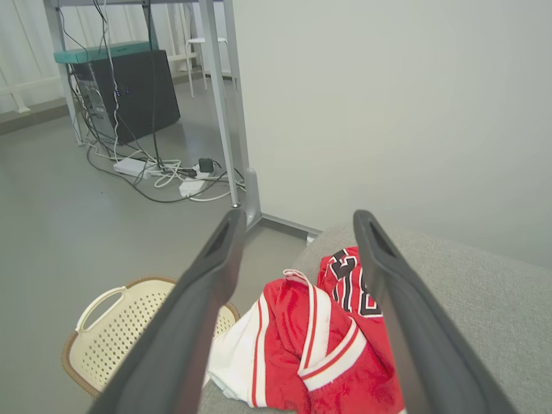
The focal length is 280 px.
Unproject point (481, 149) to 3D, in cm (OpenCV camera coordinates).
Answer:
(42.1, -11.9, 52.2)

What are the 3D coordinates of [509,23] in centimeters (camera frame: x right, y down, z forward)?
(39.0, -31.0, 40.4)

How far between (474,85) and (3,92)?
2.822 m

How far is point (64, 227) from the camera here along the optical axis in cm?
116.7

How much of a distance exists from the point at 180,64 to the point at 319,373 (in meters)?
3.024

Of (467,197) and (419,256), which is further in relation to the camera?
(467,197)

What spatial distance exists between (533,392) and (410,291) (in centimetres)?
29.6

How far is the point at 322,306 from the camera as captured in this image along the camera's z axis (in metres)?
0.286

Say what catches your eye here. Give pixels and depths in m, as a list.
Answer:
- black computer tower [132, 91]: 1.691 m

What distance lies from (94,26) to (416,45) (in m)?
2.360

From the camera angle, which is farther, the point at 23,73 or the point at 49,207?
the point at 23,73

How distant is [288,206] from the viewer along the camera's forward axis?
37.27 inches

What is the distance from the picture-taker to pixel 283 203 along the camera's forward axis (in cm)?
95.0

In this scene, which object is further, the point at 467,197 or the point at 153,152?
the point at 153,152

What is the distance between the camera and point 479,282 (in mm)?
339

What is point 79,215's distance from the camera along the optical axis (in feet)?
4.028

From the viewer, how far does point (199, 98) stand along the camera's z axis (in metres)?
2.445

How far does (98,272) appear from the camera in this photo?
0.959 meters
